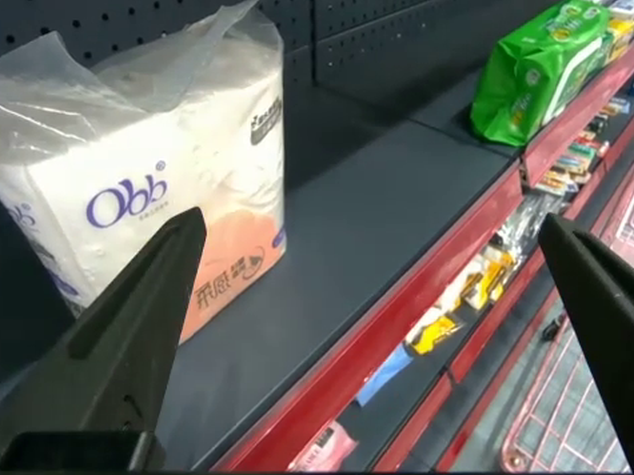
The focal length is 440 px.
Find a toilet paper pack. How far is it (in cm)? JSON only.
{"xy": [142, 172], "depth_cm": 21.3}
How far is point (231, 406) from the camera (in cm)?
28.6
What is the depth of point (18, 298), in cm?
33.8
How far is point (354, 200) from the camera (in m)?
0.431
